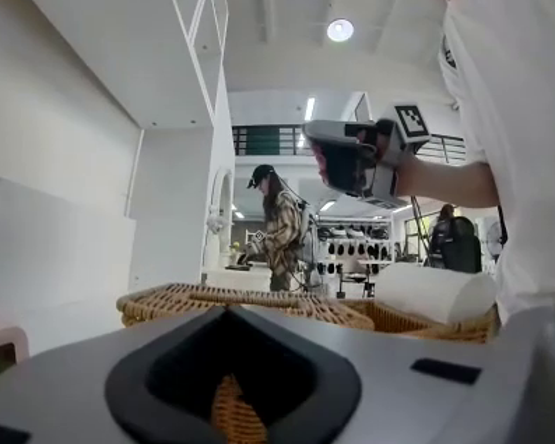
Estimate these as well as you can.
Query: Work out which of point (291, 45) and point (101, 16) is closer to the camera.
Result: Point (101, 16)
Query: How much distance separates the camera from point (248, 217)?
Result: 18.4ft
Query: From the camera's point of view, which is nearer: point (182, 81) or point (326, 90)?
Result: Point (182, 81)
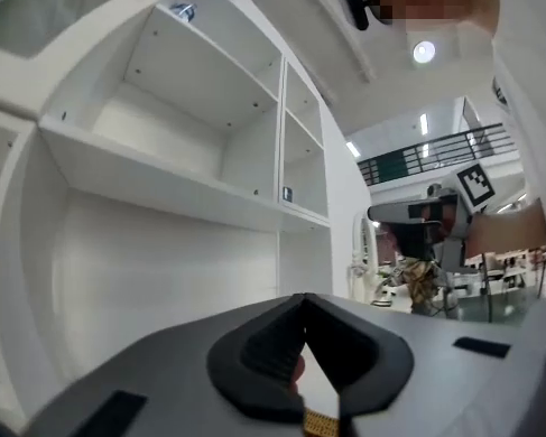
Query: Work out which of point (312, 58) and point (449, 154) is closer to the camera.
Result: Point (449, 154)
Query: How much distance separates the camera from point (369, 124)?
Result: 12.6ft
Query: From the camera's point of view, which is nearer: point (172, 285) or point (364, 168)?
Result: Point (172, 285)
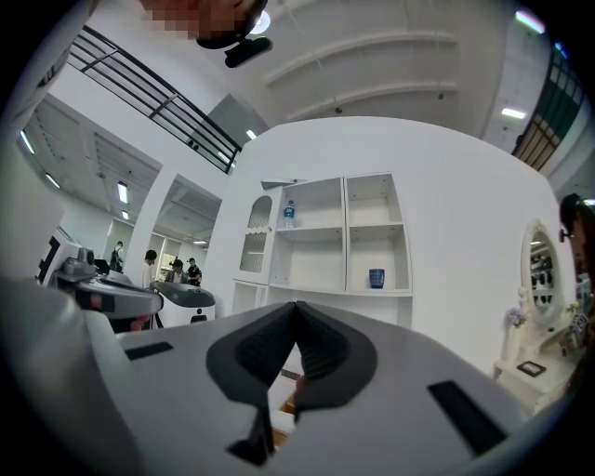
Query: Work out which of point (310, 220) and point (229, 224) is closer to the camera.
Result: Point (310, 220)
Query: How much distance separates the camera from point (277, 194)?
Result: 3.0ft
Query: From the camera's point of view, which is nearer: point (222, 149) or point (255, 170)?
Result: Point (255, 170)
